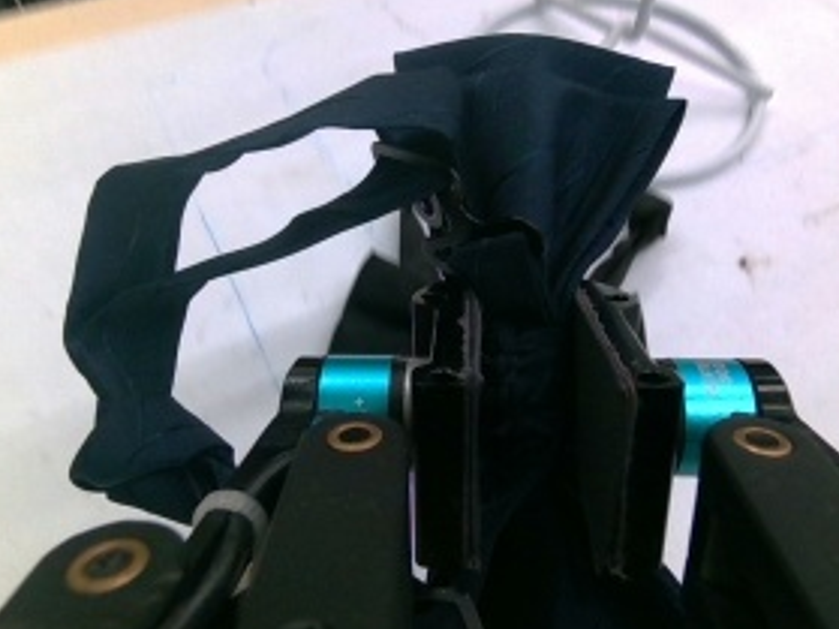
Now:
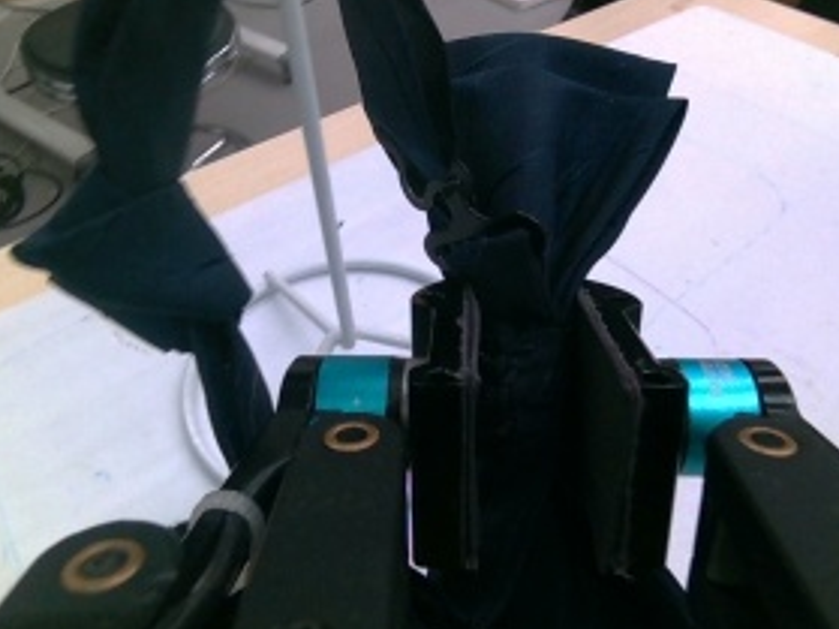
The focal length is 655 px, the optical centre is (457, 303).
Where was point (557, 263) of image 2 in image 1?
on the gripper
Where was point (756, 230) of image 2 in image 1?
out of view
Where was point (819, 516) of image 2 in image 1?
on the gripper
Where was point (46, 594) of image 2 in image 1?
on the gripper
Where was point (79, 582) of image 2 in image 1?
on the gripper
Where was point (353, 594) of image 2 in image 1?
on the gripper
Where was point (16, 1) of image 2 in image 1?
out of view
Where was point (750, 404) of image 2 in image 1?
on the gripper
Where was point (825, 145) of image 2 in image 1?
out of view
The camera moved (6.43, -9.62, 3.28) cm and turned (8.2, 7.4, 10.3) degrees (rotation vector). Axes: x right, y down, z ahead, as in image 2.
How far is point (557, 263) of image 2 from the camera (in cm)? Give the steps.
Match in image 1: it moves with the camera, so can't triangulate
Estimated depth: about 9.2 cm
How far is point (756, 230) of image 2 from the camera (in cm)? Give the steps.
Match in image 1: out of view, so can't triangulate
Estimated depth: about 36.1 cm
